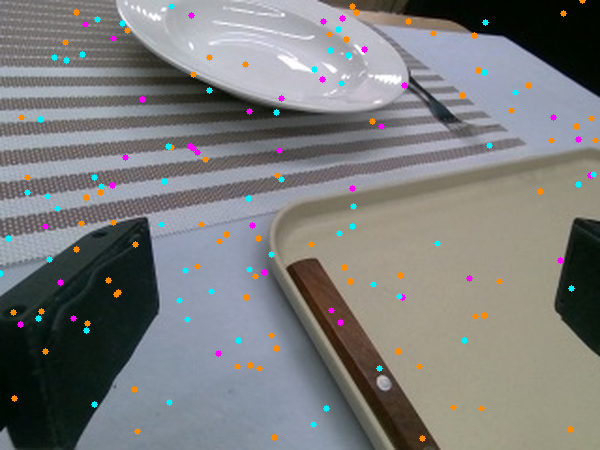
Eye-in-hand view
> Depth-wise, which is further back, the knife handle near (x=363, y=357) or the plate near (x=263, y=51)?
the plate
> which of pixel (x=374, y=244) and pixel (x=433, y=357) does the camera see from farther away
pixel (x=374, y=244)
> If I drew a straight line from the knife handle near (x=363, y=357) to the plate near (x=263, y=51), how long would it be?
27.6 cm
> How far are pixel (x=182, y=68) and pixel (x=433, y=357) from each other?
19.8 cm
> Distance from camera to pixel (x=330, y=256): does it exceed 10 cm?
yes
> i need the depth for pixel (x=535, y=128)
40.4 cm
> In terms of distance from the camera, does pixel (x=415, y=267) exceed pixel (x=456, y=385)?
yes
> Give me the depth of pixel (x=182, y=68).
22.8 cm
